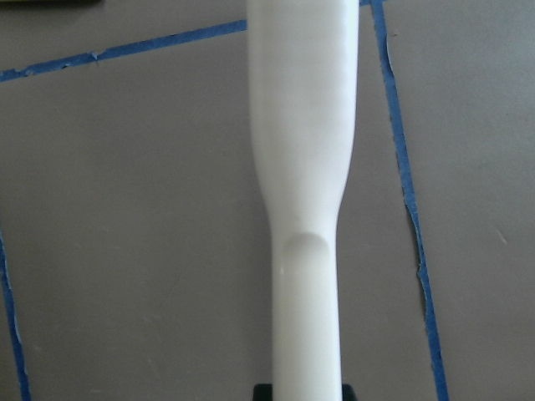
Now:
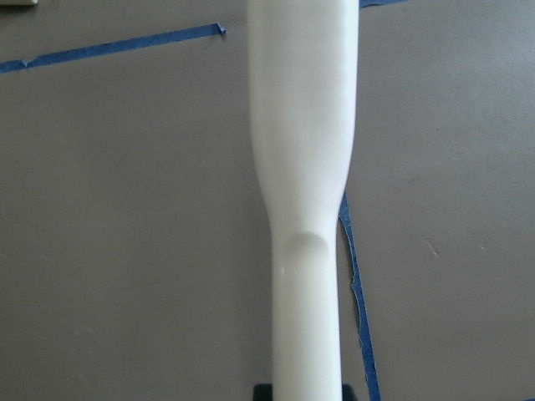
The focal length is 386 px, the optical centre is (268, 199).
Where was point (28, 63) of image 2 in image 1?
[98, 56]
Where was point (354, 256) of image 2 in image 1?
[420, 244]
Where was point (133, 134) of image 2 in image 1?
[199, 124]
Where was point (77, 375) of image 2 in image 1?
[146, 358]
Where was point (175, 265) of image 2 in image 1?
[241, 252]
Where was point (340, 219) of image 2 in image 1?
[407, 206]
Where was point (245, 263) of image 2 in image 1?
hidden
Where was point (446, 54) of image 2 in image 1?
[516, 37]
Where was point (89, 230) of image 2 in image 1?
[157, 217]
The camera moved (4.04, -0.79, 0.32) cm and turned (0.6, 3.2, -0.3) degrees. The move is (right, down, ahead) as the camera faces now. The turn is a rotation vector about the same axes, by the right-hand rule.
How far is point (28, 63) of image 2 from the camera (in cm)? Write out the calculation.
In image 1: (98, 56)
Lens distortion: small
With the camera's turn undone = (98, 56) rotated by (-0.6, -3.2, 0.3) degrees = (73, 56)
Parallax in x = 73 - 28 = 45 px
Pixels from centre = 73 - 268 = -195 px
Depth = (focal length * move right - pixels from centre * move ahead) / parallax = (386 * 4.04 - (-195) * 0.32) / 45 = (1559.44 - (-62.4)) / 45 = 1621.84 / 45 = 36.0 cm
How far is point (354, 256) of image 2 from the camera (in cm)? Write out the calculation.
In image 1: (420, 244)
Lens distortion: small
With the camera's turn undone = (420, 244) rotated by (-0.6, -3.2, 0.3) degrees = (396, 248)
Parallax in x = 396 - 354 = 42 px
Pixels from centre = 396 - 268 = 128 px
Depth = (focal length * move right - pixels from centre * move ahead) / parallax = (386 * 4.04 - 128 * 0.32) / 42 = (1559.44 - 40.96) / 42 = 1518.48 / 42 = 36.2 cm
